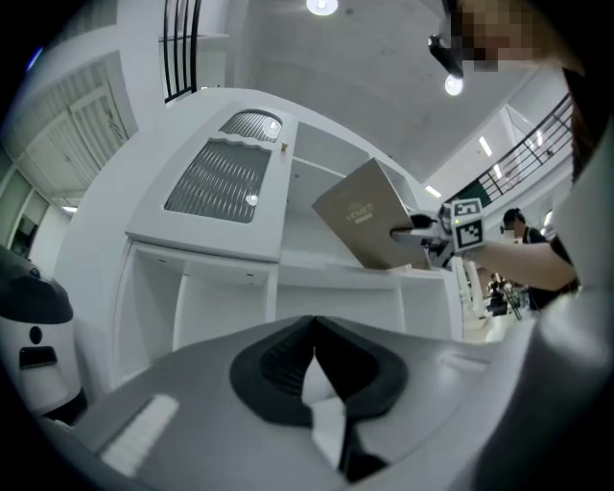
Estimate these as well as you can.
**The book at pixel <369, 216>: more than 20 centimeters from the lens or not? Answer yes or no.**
yes

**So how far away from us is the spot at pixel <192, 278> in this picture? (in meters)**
0.410 meters

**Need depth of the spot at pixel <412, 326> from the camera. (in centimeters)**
64.1 centimeters

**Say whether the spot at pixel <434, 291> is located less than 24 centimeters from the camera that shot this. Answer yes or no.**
no

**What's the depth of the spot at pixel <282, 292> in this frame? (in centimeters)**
52.3 centimeters

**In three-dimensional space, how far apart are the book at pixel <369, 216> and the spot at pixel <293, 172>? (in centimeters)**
30.0 centimeters

